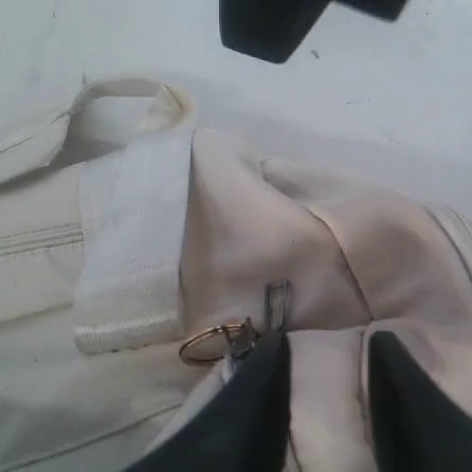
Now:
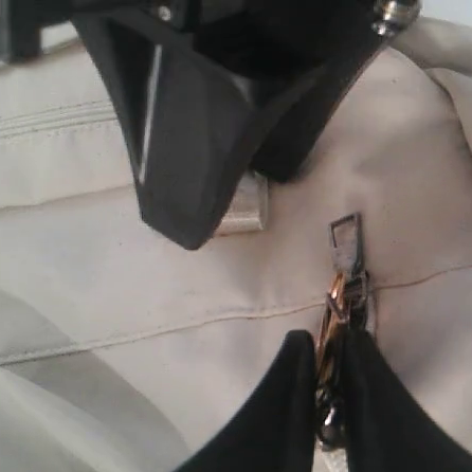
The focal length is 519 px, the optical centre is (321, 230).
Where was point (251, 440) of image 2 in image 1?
on the gripper
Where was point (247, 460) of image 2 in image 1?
on the gripper
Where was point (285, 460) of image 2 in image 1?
on the gripper
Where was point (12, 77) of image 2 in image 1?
out of view
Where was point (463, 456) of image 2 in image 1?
on the gripper
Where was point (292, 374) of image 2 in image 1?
on the gripper
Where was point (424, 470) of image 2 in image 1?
on the gripper
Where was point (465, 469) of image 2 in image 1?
on the gripper
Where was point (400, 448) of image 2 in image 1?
on the gripper
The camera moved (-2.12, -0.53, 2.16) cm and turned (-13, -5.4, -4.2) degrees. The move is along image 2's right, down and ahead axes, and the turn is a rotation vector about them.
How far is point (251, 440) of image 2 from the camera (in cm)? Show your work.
Match in image 1: it moves with the camera, so can't triangulate
Depth by eye ≈ 7.4 cm
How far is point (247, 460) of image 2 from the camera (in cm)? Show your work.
Match in image 1: it moves with the camera, so can't triangulate
Depth by eye ≈ 6.9 cm
